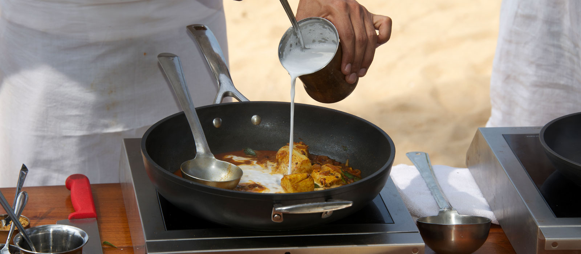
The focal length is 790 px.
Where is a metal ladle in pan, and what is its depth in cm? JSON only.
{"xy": [204, 155], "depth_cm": 92.5}
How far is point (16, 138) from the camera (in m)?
1.228
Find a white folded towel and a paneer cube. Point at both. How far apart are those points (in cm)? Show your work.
White folded towel: at (448, 184), depth ≈ 105.7 cm
Paneer cube: at (296, 159), depth ≈ 93.3 cm
Offset in the image plane ≈ 20.8 cm
Depth offset = 105.7 − 93.3 = 12.4 cm
Total distance = √(offset in the image plane² + depth offset²) = √(20.8² + 12.4²) = 24.2 cm
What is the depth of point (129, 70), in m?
1.214
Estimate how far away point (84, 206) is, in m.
0.959
